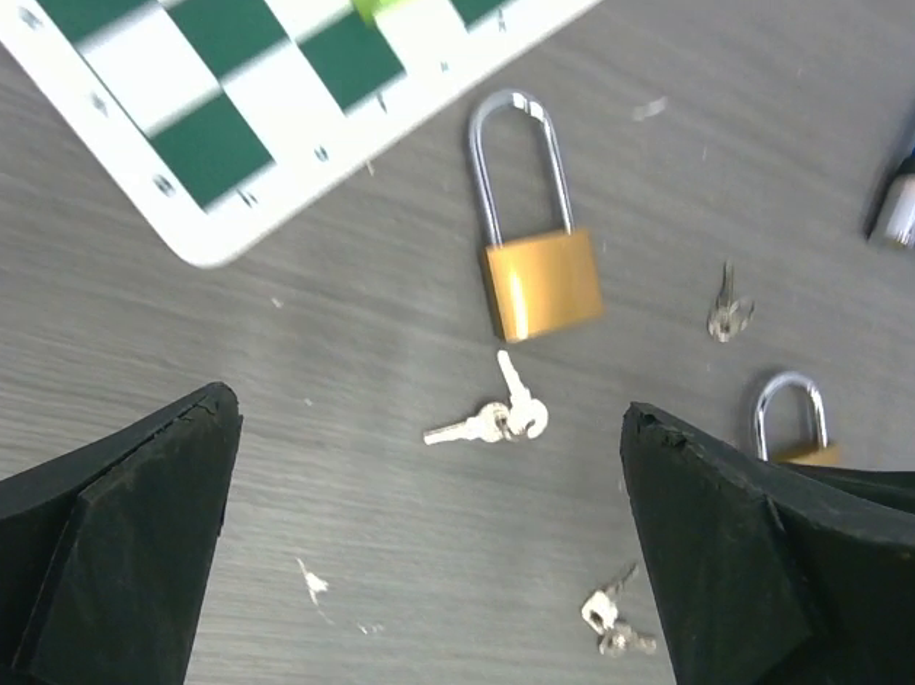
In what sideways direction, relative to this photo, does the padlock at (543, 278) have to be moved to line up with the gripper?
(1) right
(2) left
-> 2
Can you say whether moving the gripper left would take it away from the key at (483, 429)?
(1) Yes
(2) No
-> 1
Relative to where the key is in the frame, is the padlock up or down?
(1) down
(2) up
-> 2
